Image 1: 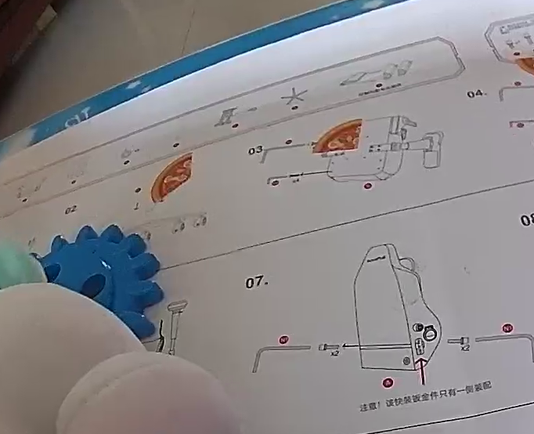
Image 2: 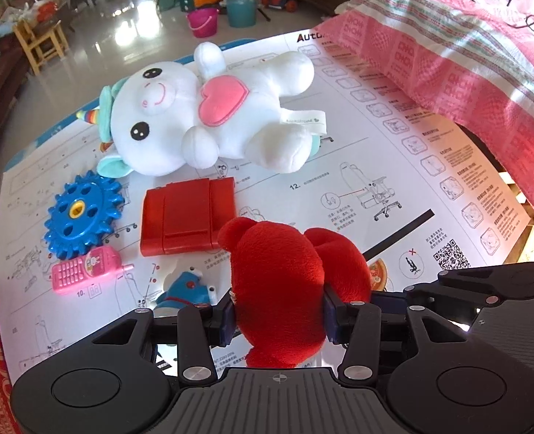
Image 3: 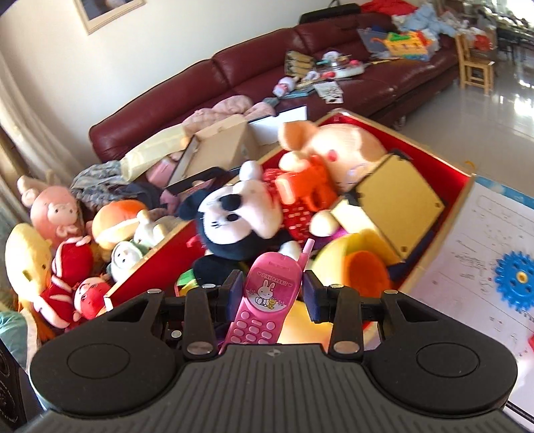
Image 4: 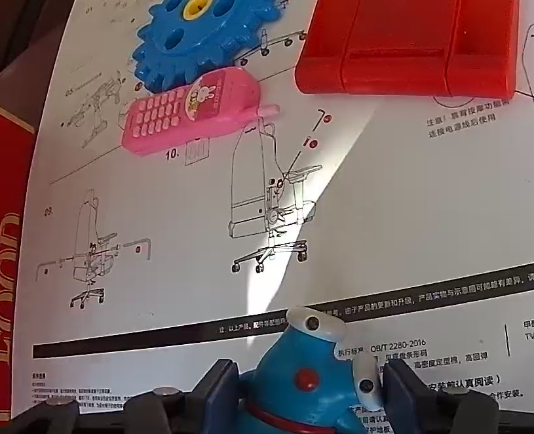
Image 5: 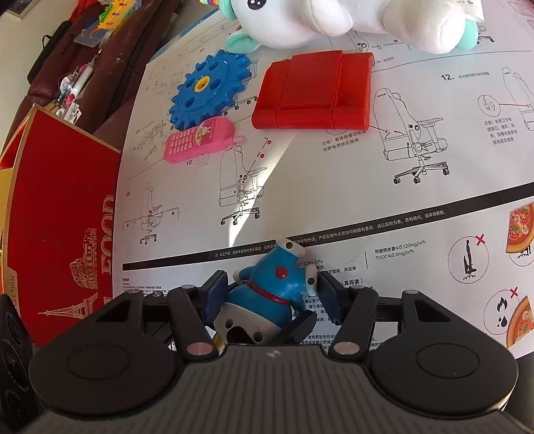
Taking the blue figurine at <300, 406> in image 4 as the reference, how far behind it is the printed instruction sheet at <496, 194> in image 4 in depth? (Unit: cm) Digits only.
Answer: 4.3
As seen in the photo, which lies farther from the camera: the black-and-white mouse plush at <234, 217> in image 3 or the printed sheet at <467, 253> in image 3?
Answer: printed sheet
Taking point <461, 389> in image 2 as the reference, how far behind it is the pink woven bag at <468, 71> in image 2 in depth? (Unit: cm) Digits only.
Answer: 16.8
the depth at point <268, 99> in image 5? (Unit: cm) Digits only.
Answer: 19.6
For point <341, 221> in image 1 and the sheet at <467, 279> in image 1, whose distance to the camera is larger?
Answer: point <341, 221> in image 1
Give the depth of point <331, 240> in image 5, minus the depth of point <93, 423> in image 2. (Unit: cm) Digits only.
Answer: 13.0
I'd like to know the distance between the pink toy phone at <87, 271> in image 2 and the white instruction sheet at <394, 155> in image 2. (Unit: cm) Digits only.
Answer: 38.0
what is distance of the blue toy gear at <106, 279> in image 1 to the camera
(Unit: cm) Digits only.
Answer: 29.2
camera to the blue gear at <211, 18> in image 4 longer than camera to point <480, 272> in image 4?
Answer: yep
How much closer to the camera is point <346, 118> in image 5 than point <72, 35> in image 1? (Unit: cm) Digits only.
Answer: 184.8
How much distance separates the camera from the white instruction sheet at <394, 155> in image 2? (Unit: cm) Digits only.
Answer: 31.7
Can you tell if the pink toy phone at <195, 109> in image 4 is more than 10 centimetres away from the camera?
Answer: yep
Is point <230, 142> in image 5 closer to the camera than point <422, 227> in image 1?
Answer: yep
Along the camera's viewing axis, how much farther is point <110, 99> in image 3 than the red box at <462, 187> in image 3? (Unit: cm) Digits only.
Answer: 99.2
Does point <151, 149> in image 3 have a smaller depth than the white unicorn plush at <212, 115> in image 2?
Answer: nope
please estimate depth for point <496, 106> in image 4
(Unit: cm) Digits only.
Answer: 17.5
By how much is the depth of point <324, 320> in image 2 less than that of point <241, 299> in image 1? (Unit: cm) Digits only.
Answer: 15.1
